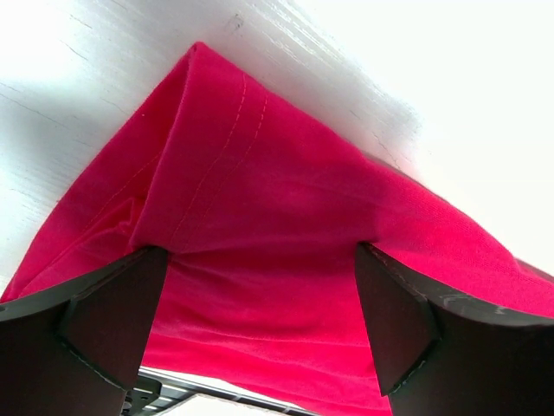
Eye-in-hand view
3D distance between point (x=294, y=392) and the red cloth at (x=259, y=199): 0.163 meters
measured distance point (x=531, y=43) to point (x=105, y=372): 0.152 meters
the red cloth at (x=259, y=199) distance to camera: 0.123 meters
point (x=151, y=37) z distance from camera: 0.093 meters
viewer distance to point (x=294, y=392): 0.225 meters
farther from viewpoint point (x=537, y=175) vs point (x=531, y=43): point (x=537, y=175)
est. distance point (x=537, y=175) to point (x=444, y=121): 0.047 meters
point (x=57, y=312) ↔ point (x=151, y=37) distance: 0.074 meters
